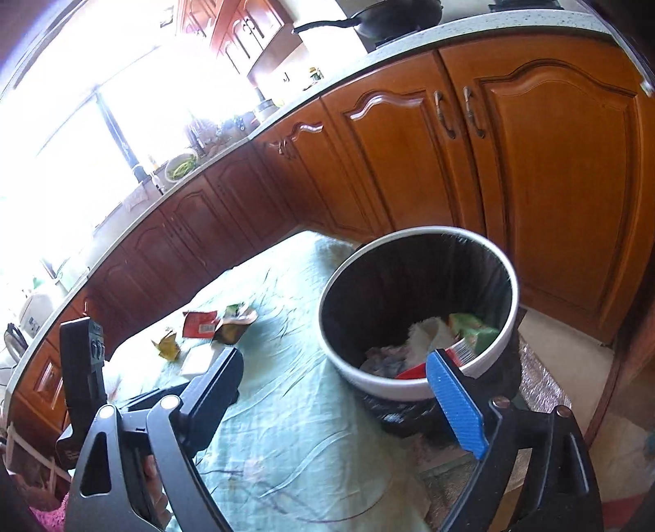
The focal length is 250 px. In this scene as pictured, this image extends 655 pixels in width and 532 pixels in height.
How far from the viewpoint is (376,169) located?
0.755 metres

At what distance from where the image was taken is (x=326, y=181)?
42.29 inches

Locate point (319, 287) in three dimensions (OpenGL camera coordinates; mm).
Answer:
(-18, -9, -351)

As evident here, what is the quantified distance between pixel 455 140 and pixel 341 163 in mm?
509

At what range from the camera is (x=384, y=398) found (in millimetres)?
192

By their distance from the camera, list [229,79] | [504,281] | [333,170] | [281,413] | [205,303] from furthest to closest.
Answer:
[229,79], [333,170], [205,303], [281,413], [504,281]

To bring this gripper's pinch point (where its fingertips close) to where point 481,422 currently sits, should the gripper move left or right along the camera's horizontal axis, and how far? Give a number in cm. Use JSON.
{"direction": "right", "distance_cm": 4.6}

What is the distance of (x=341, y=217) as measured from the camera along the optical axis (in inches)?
47.96

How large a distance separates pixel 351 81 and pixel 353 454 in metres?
0.782

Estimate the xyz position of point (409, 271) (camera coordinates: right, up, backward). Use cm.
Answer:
(10.3, 1.3, -32.7)

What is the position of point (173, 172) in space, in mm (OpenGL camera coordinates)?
(-1239, 842, -1546)

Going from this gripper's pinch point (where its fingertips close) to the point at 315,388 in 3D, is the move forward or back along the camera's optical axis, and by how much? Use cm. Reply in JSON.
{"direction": "forward", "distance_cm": 10.4}

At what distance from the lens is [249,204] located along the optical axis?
1554 mm

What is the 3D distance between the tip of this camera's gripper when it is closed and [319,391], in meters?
0.123

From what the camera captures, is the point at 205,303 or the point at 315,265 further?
the point at 205,303

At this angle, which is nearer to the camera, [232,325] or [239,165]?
[232,325]

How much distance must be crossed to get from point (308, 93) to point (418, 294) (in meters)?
0.763

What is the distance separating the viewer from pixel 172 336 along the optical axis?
39.0 centimetres

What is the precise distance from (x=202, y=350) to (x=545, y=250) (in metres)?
0.722

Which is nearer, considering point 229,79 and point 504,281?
point 504,281

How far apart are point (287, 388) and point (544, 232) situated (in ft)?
1.959

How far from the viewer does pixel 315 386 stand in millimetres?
235

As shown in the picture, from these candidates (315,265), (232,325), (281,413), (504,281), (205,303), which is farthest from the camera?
(205,303)

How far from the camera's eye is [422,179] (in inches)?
24.92

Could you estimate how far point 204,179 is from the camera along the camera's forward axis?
134.3 centimetres

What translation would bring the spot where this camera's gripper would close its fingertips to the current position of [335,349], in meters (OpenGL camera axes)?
(0.001, -0.030, -0.110)

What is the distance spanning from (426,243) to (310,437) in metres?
0.258
